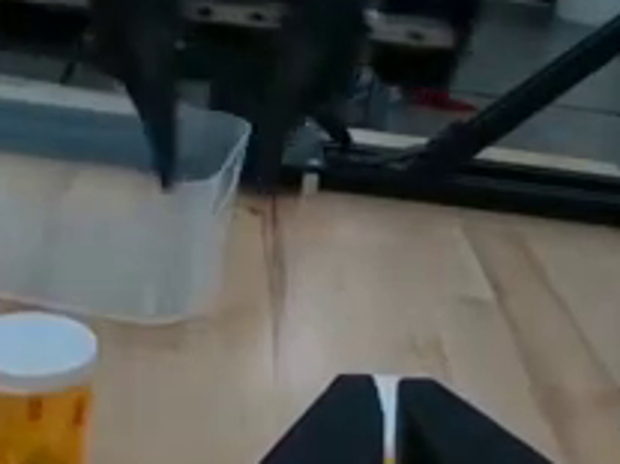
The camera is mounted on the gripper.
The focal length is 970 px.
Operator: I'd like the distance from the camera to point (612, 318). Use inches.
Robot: 24.1in
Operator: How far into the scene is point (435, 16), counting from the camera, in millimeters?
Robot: 363mm
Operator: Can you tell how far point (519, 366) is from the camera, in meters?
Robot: 0.531m
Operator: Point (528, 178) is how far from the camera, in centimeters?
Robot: 80.3cm
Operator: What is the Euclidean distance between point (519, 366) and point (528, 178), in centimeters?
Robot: 30.4cm
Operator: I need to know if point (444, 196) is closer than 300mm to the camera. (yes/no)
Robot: no
